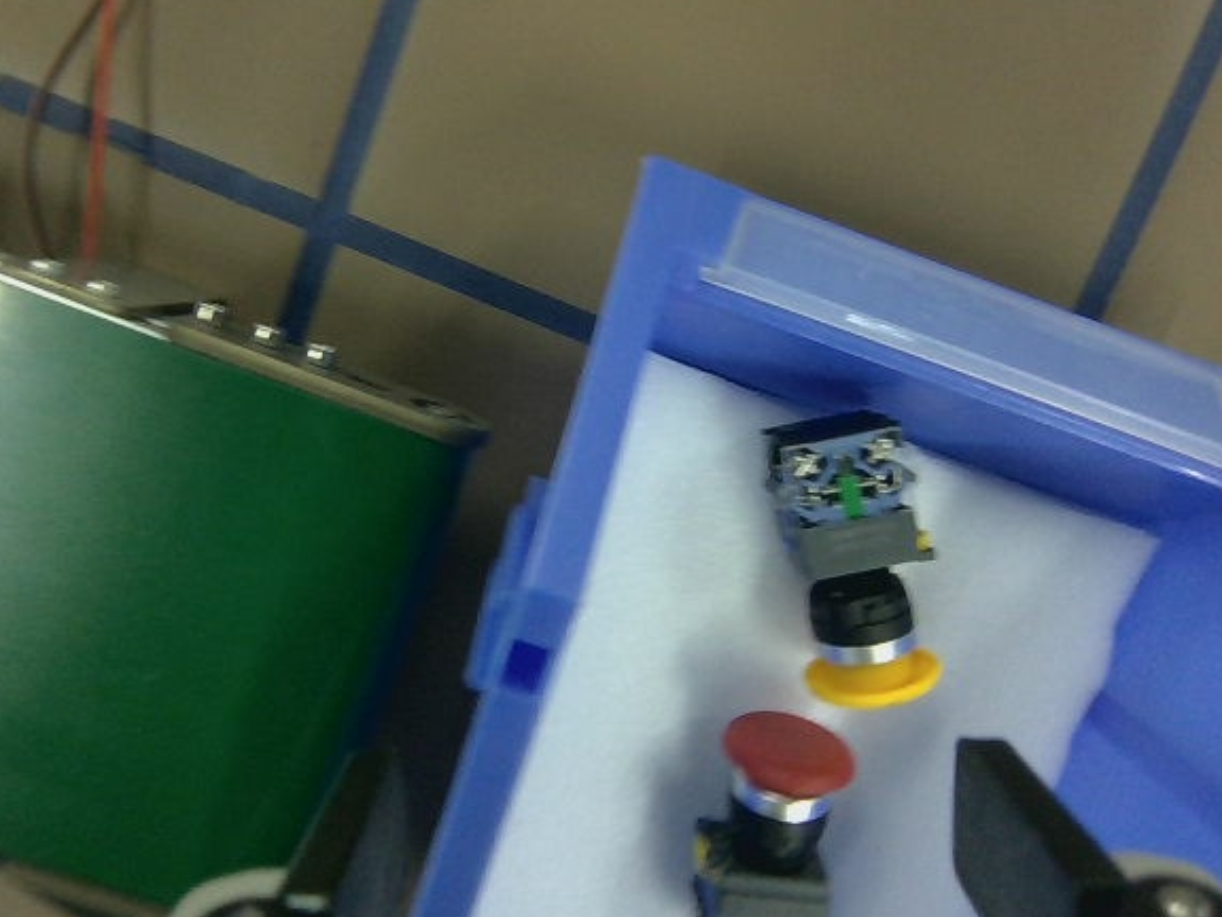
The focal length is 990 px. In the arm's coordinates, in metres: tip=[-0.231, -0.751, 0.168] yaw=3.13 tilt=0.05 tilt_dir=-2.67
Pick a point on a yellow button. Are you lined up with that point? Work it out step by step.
Yellow button: pixel (870, 678)
Going straight down, the gripper lands at: (622, 567)
Offset right in the image ~ 0.070 m
Offset up in the image ~ -0.031 m
Image right, in the arm's axes = (cos(yaw), sin(yaw)) = (cos(3.13), sin(3.13)) = (-1.000, 0.012)
Image up, in the arm's axes = (-sin(yaw), cos(yaw)) = (-0.012, -1.000)
Move = offset right * image right + offset up * image up = 0.070 * (-1.000, 0.012) + (-0.031) * (-0.012, -1.000) = (-0.070, 0.032) m
Target = tip + move = (-0.231, -0.751) + (-0.070, 0.032) = (-0.301, -0.719) m
Distance to move = sqrt((-0.070)**2 + 0.032**2) = 0.077 m
Lined up (within 0.02 m)? 0.077 >= 0.02, so no
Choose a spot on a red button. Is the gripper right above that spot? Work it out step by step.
Red button: pixel (788, 754)
Going straight down, the gripper lands at: (622, 567)
Offset right in the image ~ 0.045 m
Offset up in the image ~ -0.050 m
Image right, in the arm's axes = (cos(yaw), sin(yaw)) = (cos(3.13), sin(3.13)) = (-1.000, 0.012)
Image up, in the arm's axes = (-sin(yaw), cos(yaw)) = (-0.012, -1.000)
Move = offset right * image right + offset up * image up = 0.045 * (-1.000, 0.012) + (-0.050) * (-0.012, -1.000) = (-0.044, 0.051) m
Target = tip + move = (-0.231, -0.751) + (-0.044, 0.051) = (-0.275, -0.700) m
Distance to move = sqrt((-0.044)**2 + 0.051**2) = 0.067 m
Lined up (within 0.02 m)? 0.067 >= 0.02, so no
